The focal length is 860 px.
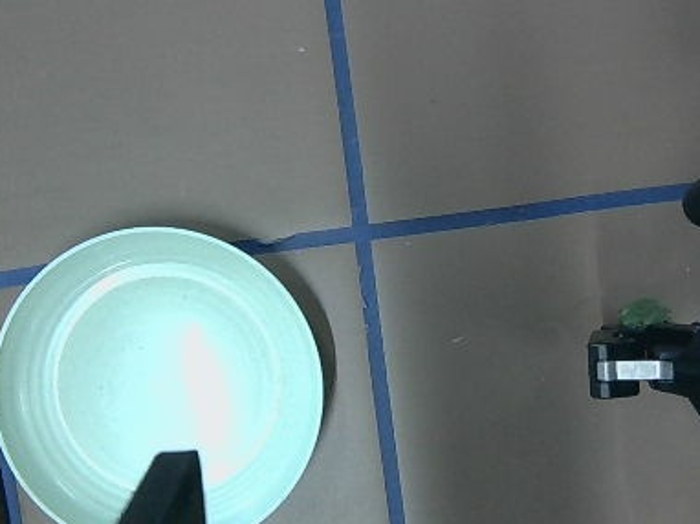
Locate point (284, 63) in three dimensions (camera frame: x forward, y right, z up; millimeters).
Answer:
(518, -39, 120)

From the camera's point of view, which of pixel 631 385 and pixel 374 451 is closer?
pixel 631 385

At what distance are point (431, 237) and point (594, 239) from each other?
0.328 feet

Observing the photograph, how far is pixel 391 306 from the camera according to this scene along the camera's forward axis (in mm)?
527

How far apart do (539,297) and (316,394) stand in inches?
5.85

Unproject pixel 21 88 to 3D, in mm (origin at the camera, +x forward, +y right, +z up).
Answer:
(526, -197, 104)

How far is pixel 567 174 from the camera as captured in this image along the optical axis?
1.693ft

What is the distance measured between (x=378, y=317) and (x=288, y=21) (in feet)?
0.614

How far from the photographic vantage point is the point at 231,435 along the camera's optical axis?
1.737 ft

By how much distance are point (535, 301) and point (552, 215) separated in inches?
2.12

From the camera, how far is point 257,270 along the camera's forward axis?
506 millimetres

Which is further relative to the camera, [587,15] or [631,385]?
[587,15]

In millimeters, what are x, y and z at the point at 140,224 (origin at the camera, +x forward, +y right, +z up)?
(529, -127, 23)

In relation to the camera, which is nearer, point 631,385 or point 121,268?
point 631,385

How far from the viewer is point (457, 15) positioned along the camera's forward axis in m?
0.511

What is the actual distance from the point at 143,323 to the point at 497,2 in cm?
28.8

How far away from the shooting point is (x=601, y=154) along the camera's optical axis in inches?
20.24

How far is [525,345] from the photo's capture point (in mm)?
526

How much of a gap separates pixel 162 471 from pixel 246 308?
0.386 m

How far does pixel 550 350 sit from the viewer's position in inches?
20.68

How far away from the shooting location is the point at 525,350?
526mm
